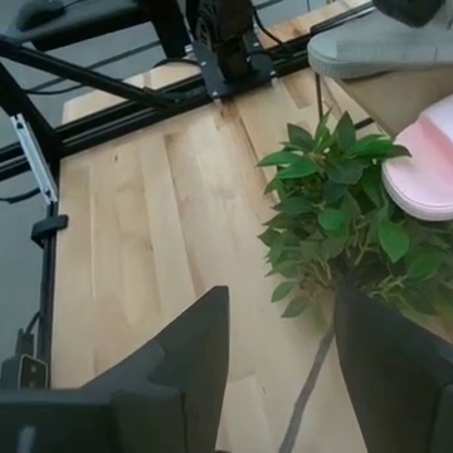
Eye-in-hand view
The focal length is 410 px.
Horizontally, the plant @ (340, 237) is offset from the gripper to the right.
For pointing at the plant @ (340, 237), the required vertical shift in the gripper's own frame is down.
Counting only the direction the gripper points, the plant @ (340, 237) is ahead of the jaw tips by 22.9 cm.
